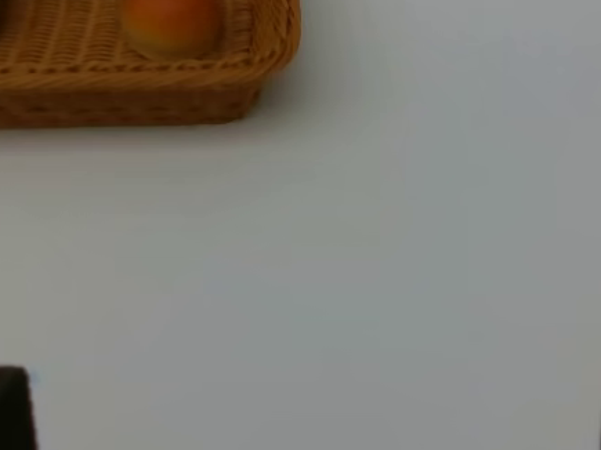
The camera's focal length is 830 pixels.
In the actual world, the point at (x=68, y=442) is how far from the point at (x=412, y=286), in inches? Approximately 7.5 inches.
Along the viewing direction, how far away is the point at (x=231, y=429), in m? Around 0.398 metres.
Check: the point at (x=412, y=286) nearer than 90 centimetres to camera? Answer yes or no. yes
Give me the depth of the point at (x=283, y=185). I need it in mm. Roughly 504 millimetres from the viewpoint.
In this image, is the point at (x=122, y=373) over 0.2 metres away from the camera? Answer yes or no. yes
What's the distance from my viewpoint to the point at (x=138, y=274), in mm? 461 millimetres from the camera.
